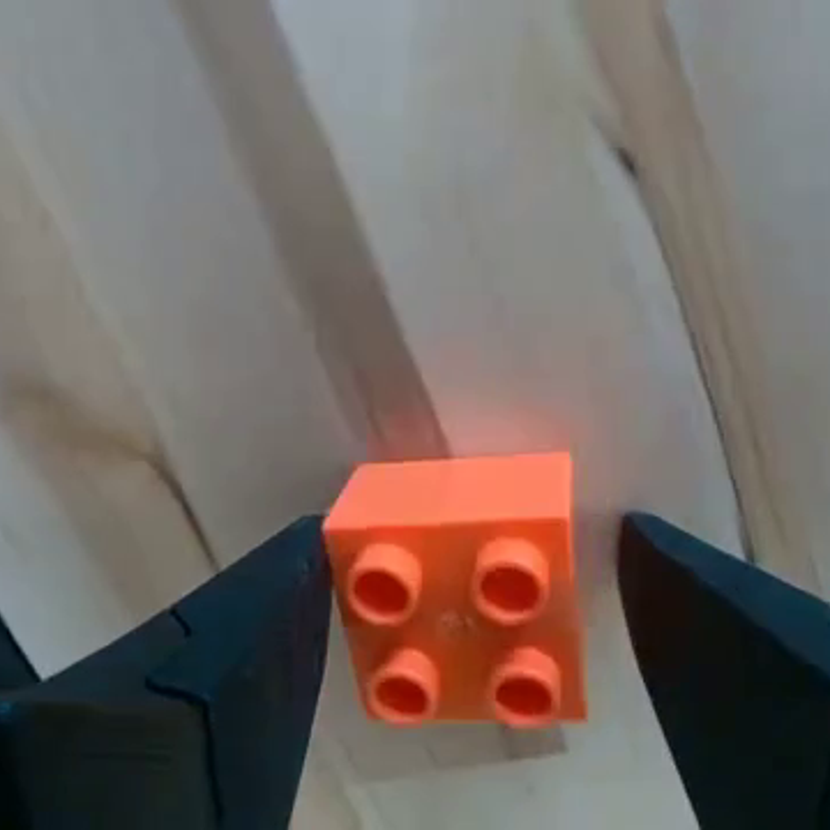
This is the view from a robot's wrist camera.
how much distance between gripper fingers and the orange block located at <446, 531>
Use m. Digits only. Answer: 0.021
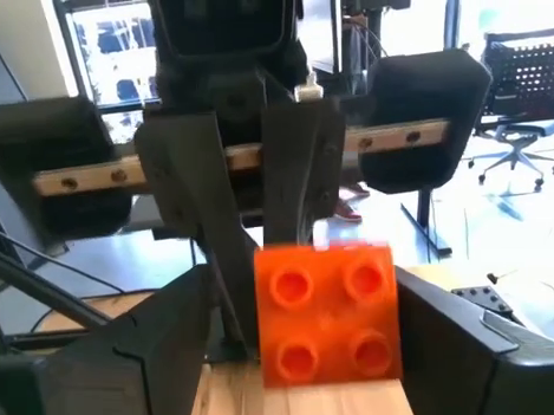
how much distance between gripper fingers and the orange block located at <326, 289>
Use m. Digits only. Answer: 0.020
